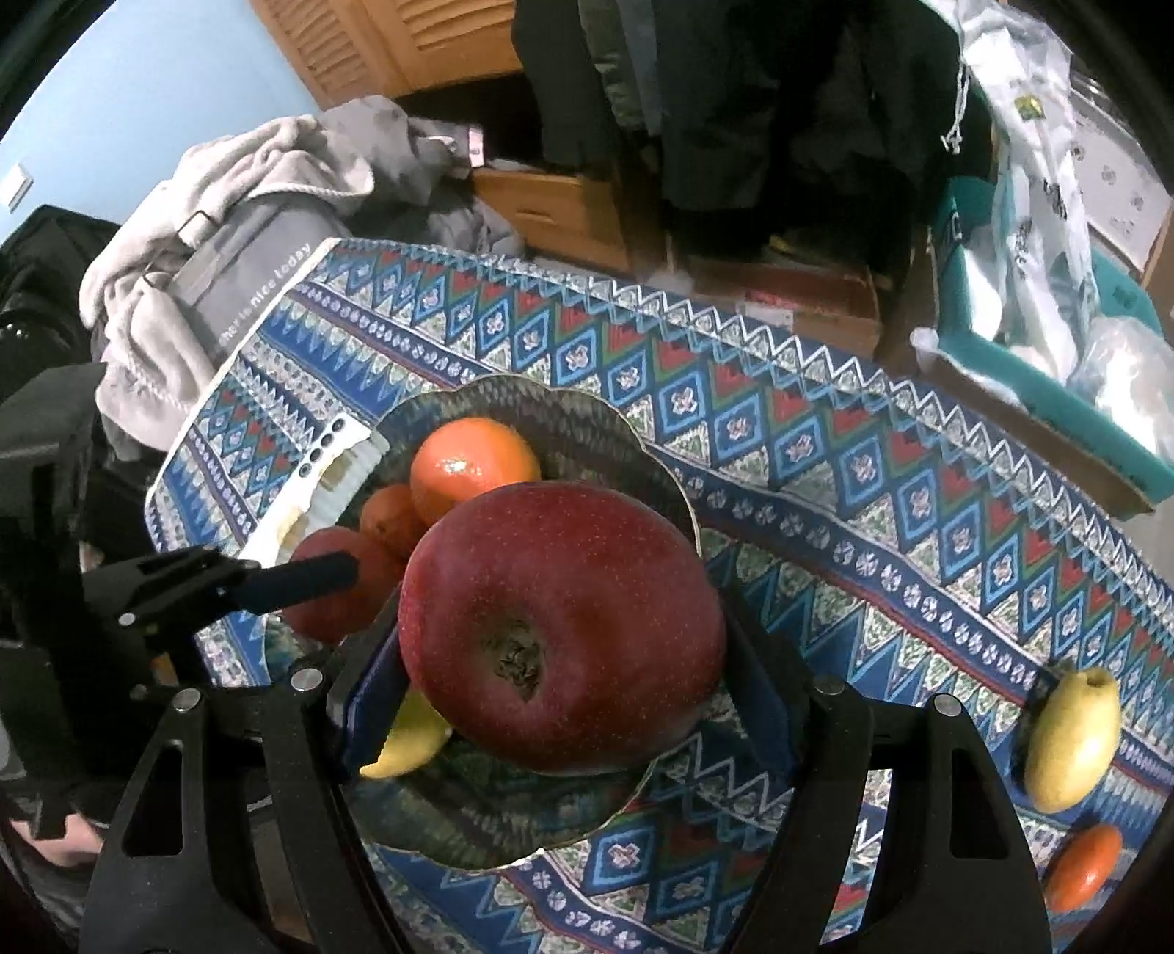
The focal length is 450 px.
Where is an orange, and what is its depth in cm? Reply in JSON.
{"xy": [467, 459], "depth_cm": 21.0}
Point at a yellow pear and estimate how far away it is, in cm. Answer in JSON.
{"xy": [417, 733], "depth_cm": 17.0}
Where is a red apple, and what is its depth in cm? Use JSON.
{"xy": [564, 624], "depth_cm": 7.7}
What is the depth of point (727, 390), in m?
0.233
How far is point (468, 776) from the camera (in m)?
0.192
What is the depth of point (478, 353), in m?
0.304
